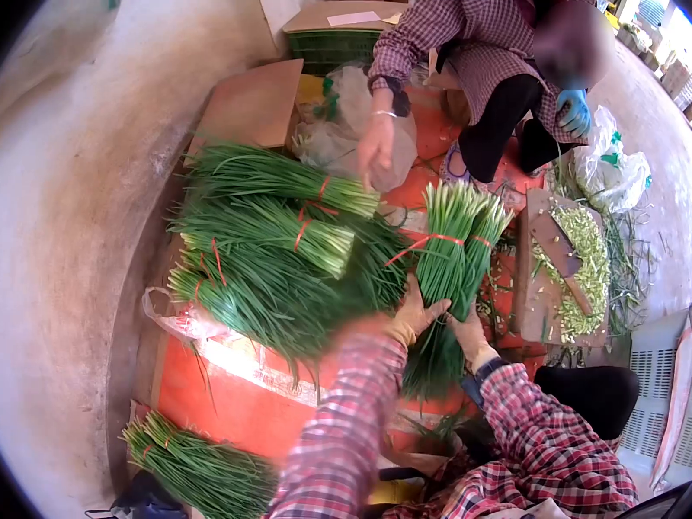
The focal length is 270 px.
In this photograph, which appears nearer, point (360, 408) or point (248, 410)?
point (360, 408)

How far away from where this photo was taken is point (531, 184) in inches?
29.39

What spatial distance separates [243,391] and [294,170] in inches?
24.05

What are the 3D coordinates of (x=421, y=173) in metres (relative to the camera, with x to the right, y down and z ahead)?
(0.237, -0.275, 0.789)

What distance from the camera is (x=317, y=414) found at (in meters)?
0.300

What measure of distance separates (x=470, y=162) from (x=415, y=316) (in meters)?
0.460

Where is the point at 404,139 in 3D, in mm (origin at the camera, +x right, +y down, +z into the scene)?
(160, -336, 679)

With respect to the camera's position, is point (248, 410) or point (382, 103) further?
point (248, 410)

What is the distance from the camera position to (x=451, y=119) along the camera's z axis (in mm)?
845

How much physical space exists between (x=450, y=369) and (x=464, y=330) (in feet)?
0.344

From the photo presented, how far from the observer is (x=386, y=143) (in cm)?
44.2

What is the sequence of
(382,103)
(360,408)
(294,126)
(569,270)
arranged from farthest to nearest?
(294,126), (569,270), (382,103), (360,408)

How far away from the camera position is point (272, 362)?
2.213 feet

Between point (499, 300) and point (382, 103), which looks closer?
point (382, 103)

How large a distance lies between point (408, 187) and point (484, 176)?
0.246m

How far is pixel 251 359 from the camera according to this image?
687 millimetres

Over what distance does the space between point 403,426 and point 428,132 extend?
0.940m

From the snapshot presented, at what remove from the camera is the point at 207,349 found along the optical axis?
69.9cm

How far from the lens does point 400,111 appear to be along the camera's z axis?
19.81 inches

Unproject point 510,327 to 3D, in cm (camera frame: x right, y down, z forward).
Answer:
(45.8, 19.1, 62.6)

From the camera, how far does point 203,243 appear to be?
0.640 metres

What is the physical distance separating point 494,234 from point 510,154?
0.452 meters

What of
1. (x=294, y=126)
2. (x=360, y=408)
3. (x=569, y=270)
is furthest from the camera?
(x=294, y=126)
